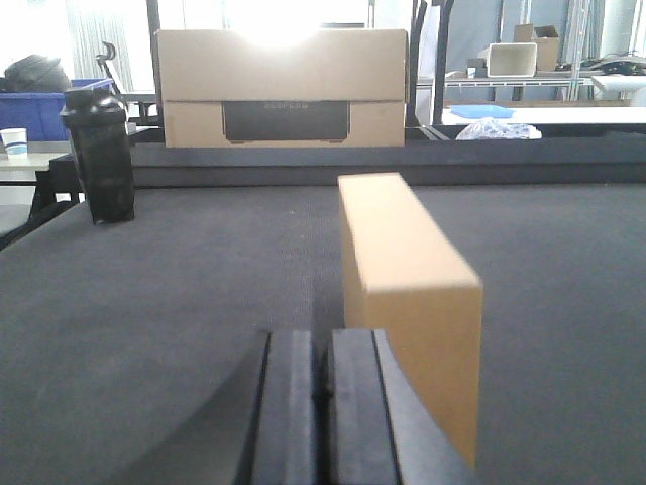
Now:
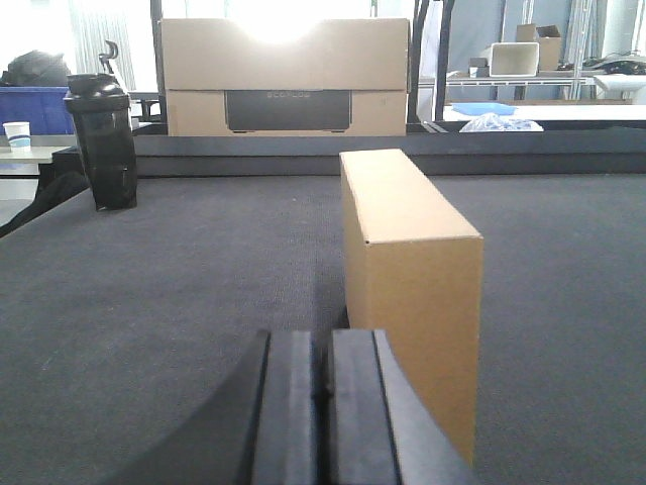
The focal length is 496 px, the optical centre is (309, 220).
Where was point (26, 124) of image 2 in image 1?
[23, 131]
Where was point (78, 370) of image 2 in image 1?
[75, 399]
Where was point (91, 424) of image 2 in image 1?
[88, 458]
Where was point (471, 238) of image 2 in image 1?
[471, 287]
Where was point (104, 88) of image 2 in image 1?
[100, 102]
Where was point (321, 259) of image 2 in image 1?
[320, 276]
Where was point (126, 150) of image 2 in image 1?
[123, 163]
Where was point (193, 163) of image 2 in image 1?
[191, 173]
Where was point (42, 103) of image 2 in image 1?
[39, 109]
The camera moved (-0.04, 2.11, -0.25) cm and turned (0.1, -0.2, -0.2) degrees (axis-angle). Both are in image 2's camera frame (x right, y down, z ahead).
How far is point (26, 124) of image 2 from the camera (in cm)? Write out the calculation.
In image 1: (23, 131)
Lens distortion: small
With the camera's turn undone = (23, 131) rotated by (-0.1, 0.2, 0.2) degrees = (26, 131)
Disparity in y = 131 - 124 = 7 px, too small to triangulate
Depth by eye ~ 147.9 cm
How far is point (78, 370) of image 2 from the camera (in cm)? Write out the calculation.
In image 1: (75, 399)
Lens distortion: small
With the camera's turn undone = (75, 399) rotated by (-0.1, 0.2, 0.2) degrees = (76, 399)
Disparity in y = 399 - 370 = 29 px
Pixels from centre = 399 - 220 = 179 px
Depth = (focal length * move down - pixels from centre * move ahead) / disparity = (496 * 2.11 - 179 * (-0.25)) / 29 = (1046.56 - (-44.75)) / 29 = 1091.31 / 29 = 37.6 cm
